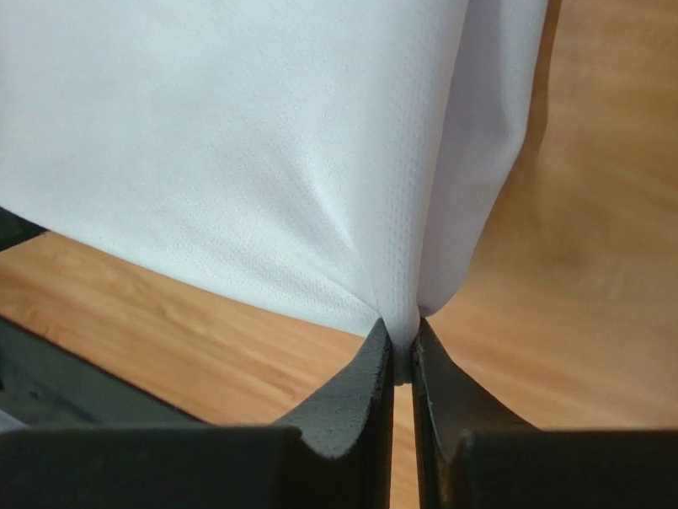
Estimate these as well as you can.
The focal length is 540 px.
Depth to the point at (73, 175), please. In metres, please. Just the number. 0.231
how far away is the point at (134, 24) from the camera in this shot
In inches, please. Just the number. 7.2
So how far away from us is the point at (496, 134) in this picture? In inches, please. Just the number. 5.3
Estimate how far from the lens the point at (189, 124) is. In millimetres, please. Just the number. 189
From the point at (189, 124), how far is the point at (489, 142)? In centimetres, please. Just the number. 10.4
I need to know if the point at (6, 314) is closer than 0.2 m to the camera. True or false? False.
